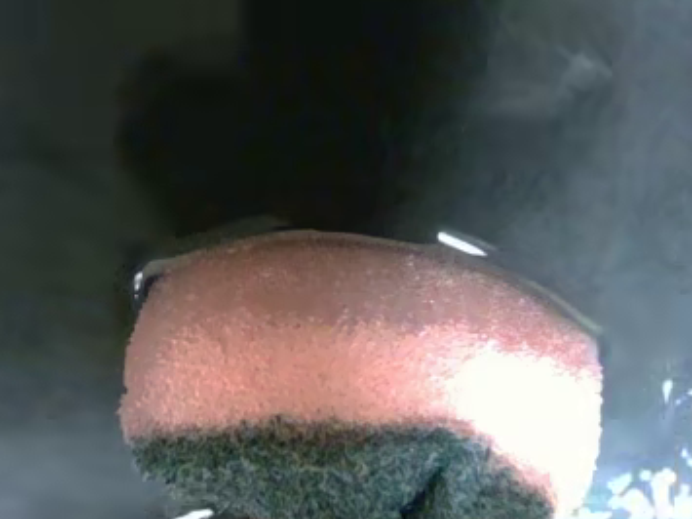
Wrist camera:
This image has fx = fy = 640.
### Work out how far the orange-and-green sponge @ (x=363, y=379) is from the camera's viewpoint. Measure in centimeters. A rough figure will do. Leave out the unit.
7

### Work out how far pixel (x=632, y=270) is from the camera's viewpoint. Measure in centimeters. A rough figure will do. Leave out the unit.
8

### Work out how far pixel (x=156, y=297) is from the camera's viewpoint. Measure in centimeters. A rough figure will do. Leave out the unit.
8

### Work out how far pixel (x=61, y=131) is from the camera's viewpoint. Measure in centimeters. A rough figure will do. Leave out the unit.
7

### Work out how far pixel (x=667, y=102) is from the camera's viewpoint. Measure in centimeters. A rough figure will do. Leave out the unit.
7

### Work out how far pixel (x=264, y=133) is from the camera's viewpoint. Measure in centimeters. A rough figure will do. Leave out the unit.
7

